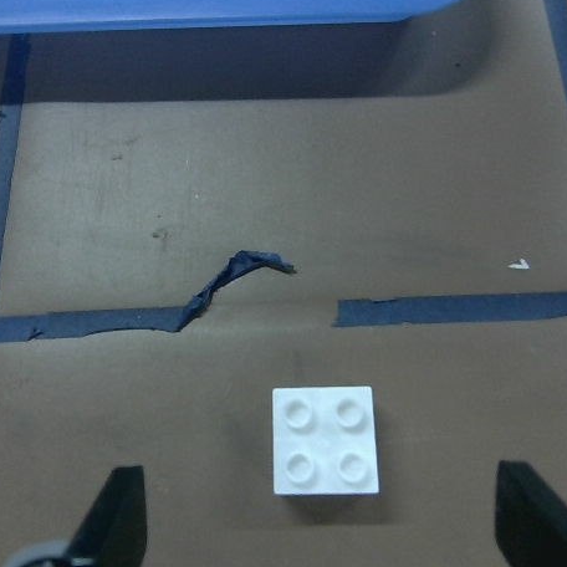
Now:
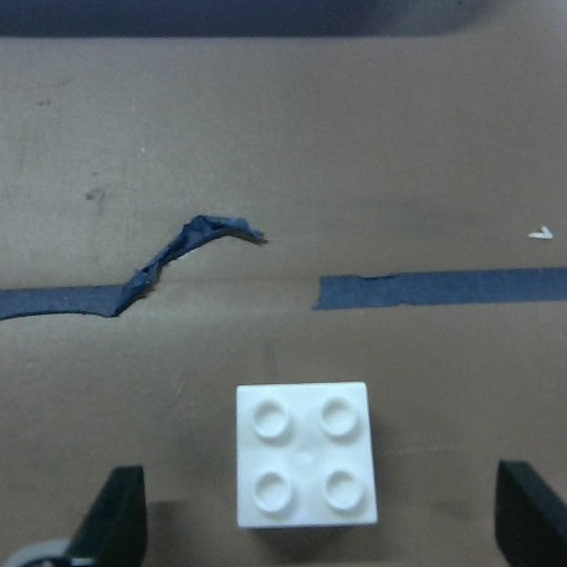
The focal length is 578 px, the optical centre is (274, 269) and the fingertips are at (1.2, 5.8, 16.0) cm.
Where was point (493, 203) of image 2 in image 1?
[480, 239]
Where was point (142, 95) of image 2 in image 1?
[195, 150]
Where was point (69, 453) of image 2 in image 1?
[144, 438]
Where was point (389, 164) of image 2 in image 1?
[396, 207]
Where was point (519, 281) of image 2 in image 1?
[500, 304]
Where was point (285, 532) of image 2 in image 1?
[310, 499]
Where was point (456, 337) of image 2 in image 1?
[447, 350]
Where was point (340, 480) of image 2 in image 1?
[351, 461]
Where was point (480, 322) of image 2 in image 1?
[467, 338]
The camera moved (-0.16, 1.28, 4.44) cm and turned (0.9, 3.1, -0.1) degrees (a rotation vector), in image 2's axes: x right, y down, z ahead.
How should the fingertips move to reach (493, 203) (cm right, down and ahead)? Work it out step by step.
Same point in image 1: (480, 239)
Lens distortion: small
Without the rotation = (480, 239) rotated by (-0.9, -3.1, 0.1) degrees = (445, 249)
Disparity in x = 445 − 493 = -48 px
Pixels from centre = 445 − 274 = 171 px
Depth = (focal length × move right − pixels from centre × move ahead) ÷ disparity = (578 × (-0.16) − 171 × 4.44) ÷ (-48) = (-92.48 − 759.24) ÷ (-48) = -851.72 ÷ (-48) = 17.7 cm
Right of the camera = (x − centre x) × depth ÷ focal length = (493 − 274) × 17.7 ÷ 578 = 6.7 cm
Down from the camera = (y − centre y) × depth ÷ focal length = (203 − 269) × 17.7 ÷ 578 = -2.0 cm
From the fingertips = (right, down, depth) − fingertips = (6.7, -2.0, 17.7) − (1.2, 5.8, 16.0) = (5.5, -7.8, 1.7) cm
Between the fingers? no
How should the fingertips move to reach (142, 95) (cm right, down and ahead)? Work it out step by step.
Same point in image 1: (195, 150)
Lens distortion: small
Without the rotation = (195, 150) rotated by (-0.9, -3.1, 0.1) degrees = (163, 158)
Disparity in y = 158 − 95 = 63 px
Pixels from centre = 158 − 269 = -111 px
Depth = (focal length × move down − pixels from centre × move ahead) ÷ disparity = (578 × 1.28 − (-111) × 4.44) ÷ 63 = (739.84 − (-492.84)) ÷ 63 = 1232.68 ÷ 63 = 19.6 cm
Right of the camera = (x − centre x) × depth ÷ focal length = (142 − 274) × 19.6 ÷ 578 = -4.5 cm
Down from the camera = (y − centre y) × depth ÷ focal length = (95 − 269) × 19.6 ÷ 578 = -5.9 cm
From the fingertips = (right, down, depth) − fingertips = (-4.5, -5.9, 19.6) − (1.2, 5.8, 16.0) = (-5.7, -11.7, 3.6) cm
Between the fingers? no
